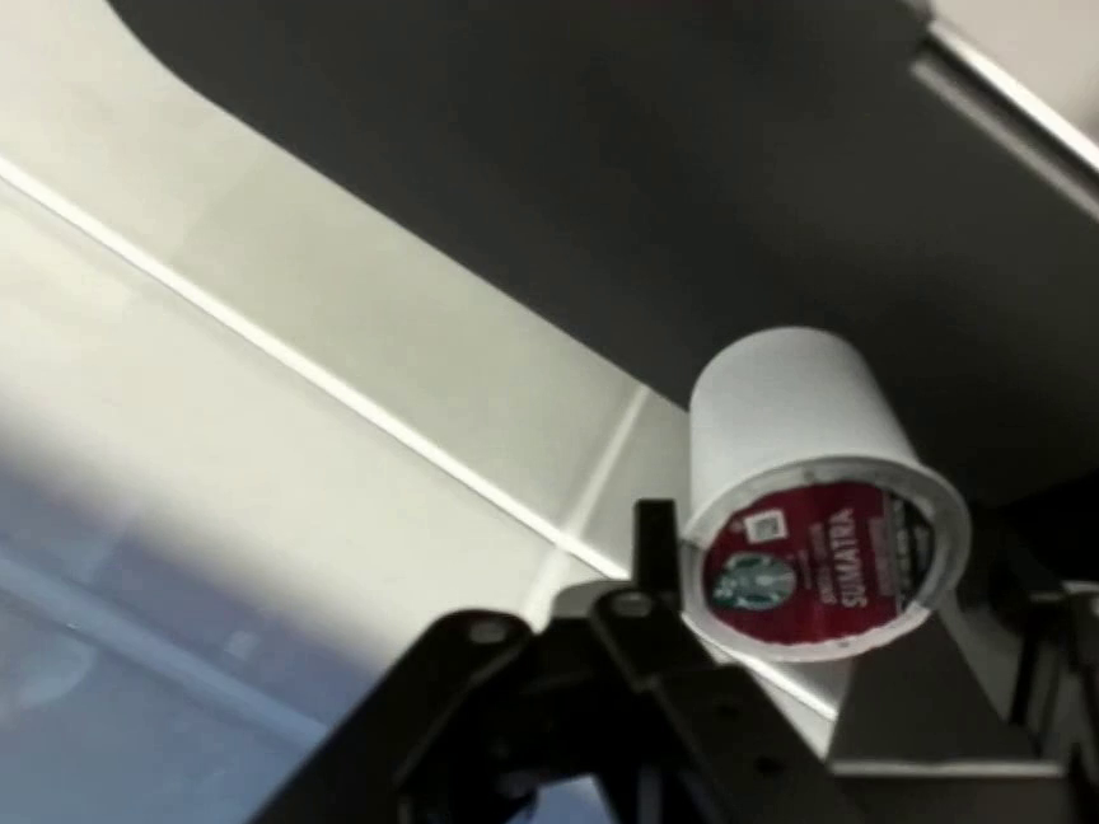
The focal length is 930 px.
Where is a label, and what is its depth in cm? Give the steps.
Pixel: (819, 555)
Edges: (702, 576), (931, 551)
Apparent size = √((931 - 702)² + (576 - 551)²) = 230 px
Physical size ≈ 3.9 cm
Distance from the camera = focal length · physical size / apparent size = 930 · 3.9 / 230 = 15.8 cm
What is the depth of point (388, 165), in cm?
20.5
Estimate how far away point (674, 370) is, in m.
0.228
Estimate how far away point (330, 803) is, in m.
0.088
